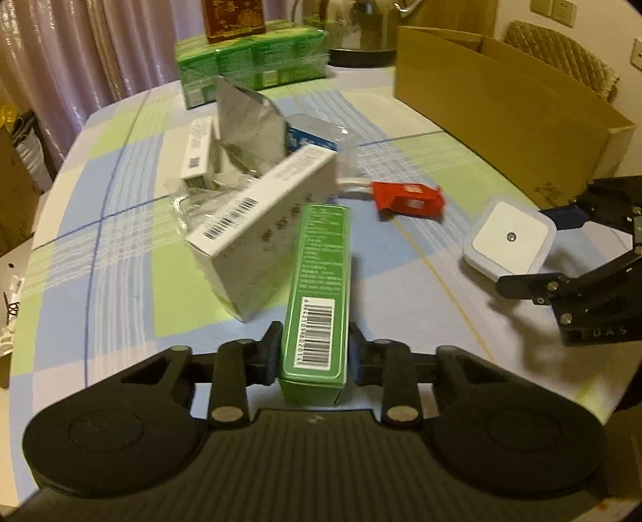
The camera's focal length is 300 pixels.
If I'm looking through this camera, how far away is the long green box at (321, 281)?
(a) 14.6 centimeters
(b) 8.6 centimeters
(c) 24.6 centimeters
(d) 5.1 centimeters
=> a
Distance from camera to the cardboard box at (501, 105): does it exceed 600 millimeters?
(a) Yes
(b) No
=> b
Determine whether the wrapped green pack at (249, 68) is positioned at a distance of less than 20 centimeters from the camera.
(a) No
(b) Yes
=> a
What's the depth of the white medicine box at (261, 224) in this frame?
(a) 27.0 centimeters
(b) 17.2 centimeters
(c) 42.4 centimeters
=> b
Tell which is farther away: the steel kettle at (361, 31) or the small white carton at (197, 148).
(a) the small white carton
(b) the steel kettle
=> b
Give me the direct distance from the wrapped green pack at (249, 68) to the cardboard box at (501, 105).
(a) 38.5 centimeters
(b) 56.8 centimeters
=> a
